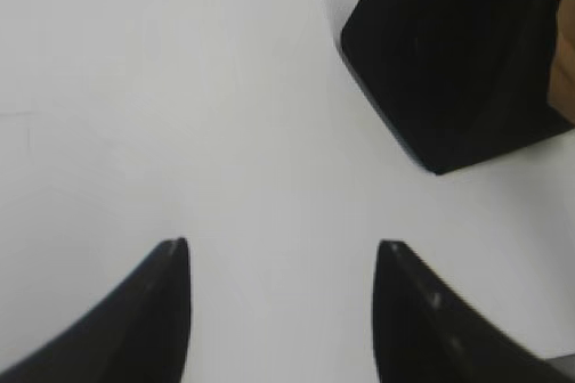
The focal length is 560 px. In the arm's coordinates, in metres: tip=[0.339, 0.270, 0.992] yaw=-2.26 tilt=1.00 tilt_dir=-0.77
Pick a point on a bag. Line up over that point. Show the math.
Bag: pixel (477, 23)
Going straight down, the gripper lands: below the image
Gap right in the image ≈ 0.134 m
Gap up in the image ≈ 0.216 m
Image right, in the arm's axes = (cos(yaw), sin(yaw)) = (cos(-2.26), sin(-2.26)) = (-0.636, -0.772)
Image up, in the arm's axes = (-sin(yaw), cos(yaw)) = (0.772, -0.636)
Move = gap right * image right + gap up * image up = 0.134 * (-0.636, -0.772) + 0.216 * (0.772, -0.636) = (0.082, -0.241) m
Goal = tip + move = (0.339, 0.270) + (0.082, -0.241) = (0.421, 0.029) m
Length of the move = sqrt(0.082^2 + (-0.241)^2) = 0.255 m
Lined up before moving (within 0.02 m)? 0.255 >= 0.02, so no
